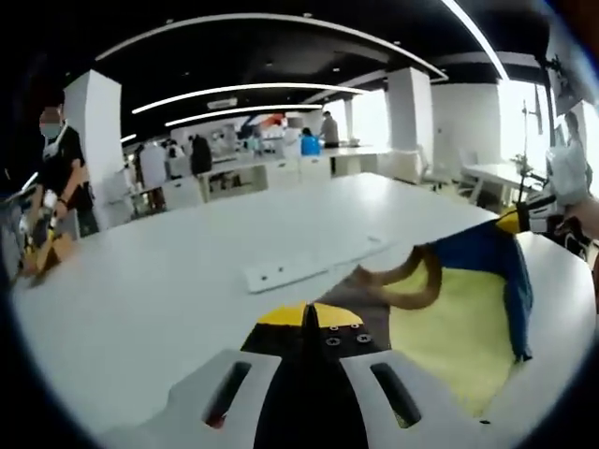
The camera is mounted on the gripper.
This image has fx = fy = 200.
(1) Estimate the camera's range to the spot at pixel (397, 134).
Solution: 380 centimetres
(2) Estimate the camera's range to the spot at pixel (416, 345).
Solution: 15 centimetres
(3) Estimate the camera's range to the spot at pixel (146, 152).
Solution: 142 centimetres
(4) Estimate the camera's range to the spot at pixel (462, 129).
Solution: 316 centimetres
(5) Estimate the camera's range to the spot at pixel (161, 108).
Solution: 363 centimetres
